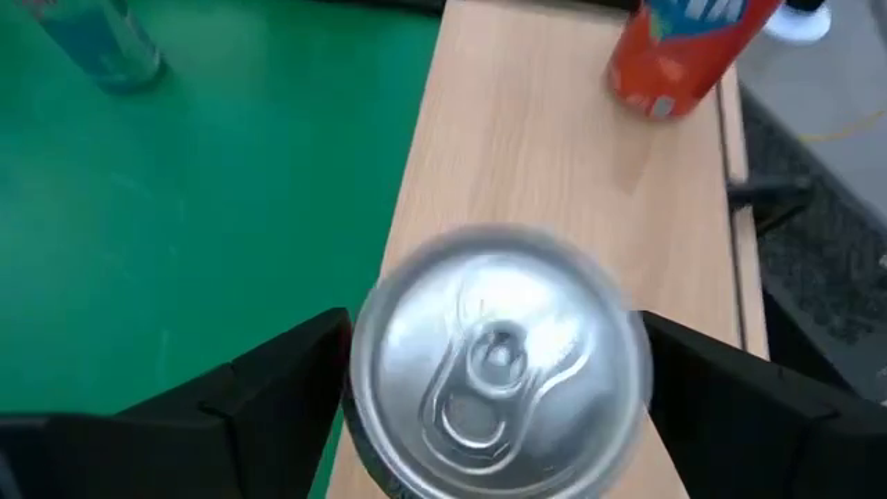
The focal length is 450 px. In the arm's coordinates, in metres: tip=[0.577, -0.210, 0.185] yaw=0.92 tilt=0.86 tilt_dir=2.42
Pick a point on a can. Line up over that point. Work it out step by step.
Can: at (496, 394)
Going straight down, the gripper lands at: (493, 328)
Gap right in the picture ≈ -0.003 m
Gap up in the picture ≈ -0.020 m
Picture right, in the arm's axes = (cos(yaw), sin(yaw)) = (cos(0.92), sin(0.92)) = (0.606, 0.796)
Picture up, in the arm's axes = (-sin(yaw), cos(yaw)) = (-0.796, 0.606)
Move = gap right × picture right + gap up × picture up = -0.003 × (0.606, 0.796) + (-0.020) × (-0.796, 0.606) = (0.014, -0.015) m
Target = tip + move = (0.577, -0.210) + (0.014, -0.015) = (0.591, -0.225) m
Distance to move = √(0.014² + (-0.015)²) = 0.021 m
Lined up before the move (within 0.02 m)? 0.021 ≥ 0.02, so no
